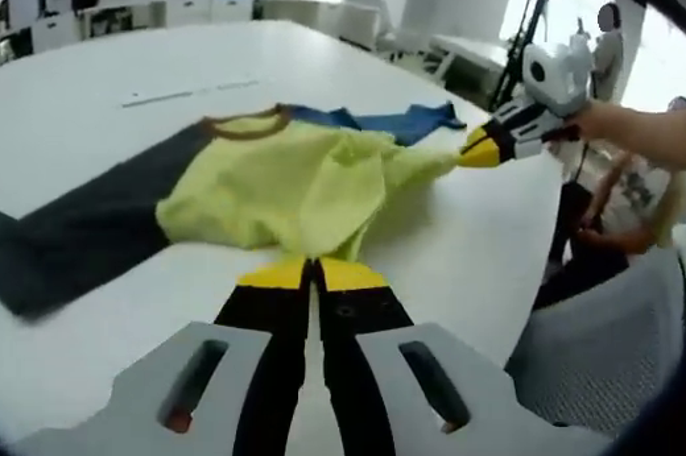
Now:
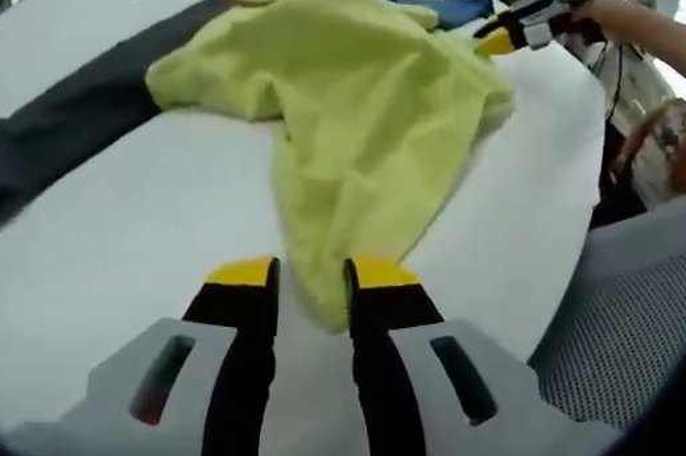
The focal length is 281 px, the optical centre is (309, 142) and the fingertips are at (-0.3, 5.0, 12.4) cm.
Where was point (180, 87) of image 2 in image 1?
[185, 223]
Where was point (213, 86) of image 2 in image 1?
[211, 221]
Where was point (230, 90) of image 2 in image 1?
[226, 224]
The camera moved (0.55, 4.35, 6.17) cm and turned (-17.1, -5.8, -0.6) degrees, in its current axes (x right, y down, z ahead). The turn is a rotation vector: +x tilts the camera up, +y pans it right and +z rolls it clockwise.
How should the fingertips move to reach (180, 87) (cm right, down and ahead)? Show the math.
Same point in image 1: (185, 223)
Lens distortion: too large to triangulate
Depth by eye ≈ 18.2 cm
Right of the camera ≈ -9.2 cm
Down from the camera ≈ -3.9 cm
Offset = (right, down, depth) - fingertips = (-9.2, -3.9, 18.2) - (-0.3, 5.0, 12.4) = (-8.9, -8.9, 5.8) cm
Is that point where the fingertips would close? no
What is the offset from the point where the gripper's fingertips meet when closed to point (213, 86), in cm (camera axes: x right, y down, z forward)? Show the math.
Same point in image 1: (211, 221)
Lens distortion: too large to triangulate
Depth by eye ≈ 18.2 cm
Right of the camera ≈ -6.6 cm
Down from the camera ≈ -3.8 cm
Offset = (right, down, depth) - fingertips = (-6.6, -3.8, 18.2) - (-0.3, 5.0, 12.4) = (-6.3, -8.8, 5.8) cm
Is that point where the fingertips would close? no
